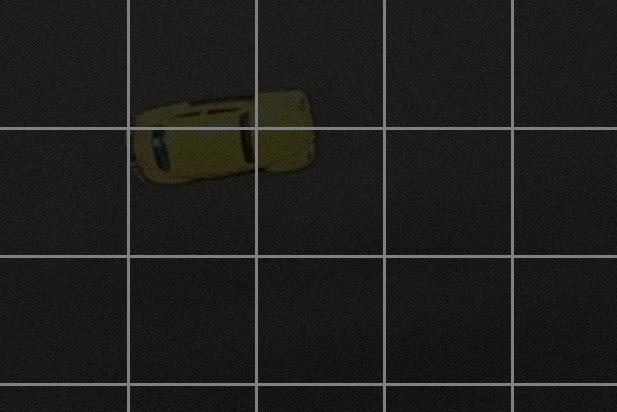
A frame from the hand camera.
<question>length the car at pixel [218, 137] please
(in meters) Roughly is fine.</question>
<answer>0.11</answer>
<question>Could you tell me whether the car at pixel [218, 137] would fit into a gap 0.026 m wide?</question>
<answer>no</answer>
